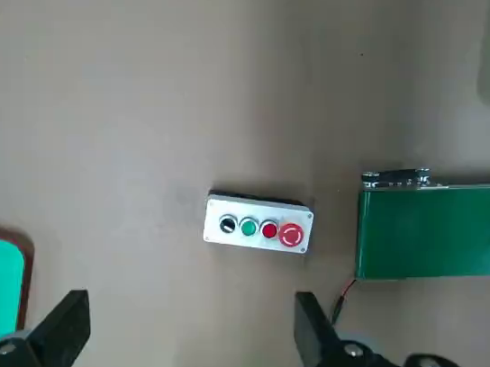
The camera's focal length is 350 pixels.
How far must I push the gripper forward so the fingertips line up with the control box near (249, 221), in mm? 391mm
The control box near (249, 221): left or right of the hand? right
